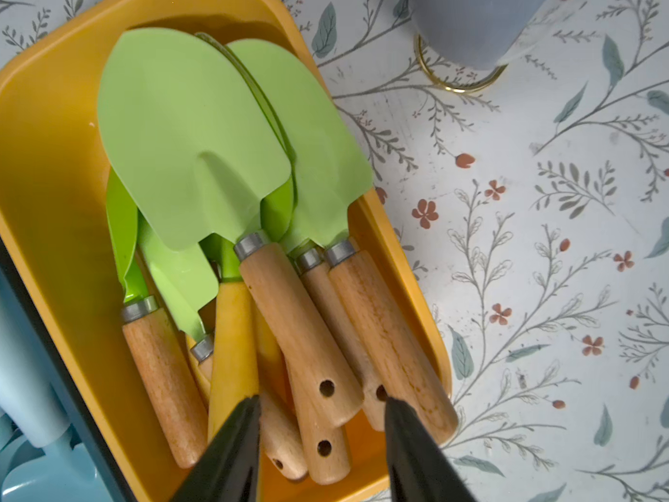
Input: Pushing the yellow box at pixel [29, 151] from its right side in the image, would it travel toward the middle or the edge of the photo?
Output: the edge
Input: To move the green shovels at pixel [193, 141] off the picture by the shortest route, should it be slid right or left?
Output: left
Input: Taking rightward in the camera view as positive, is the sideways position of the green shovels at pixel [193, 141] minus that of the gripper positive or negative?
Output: negative
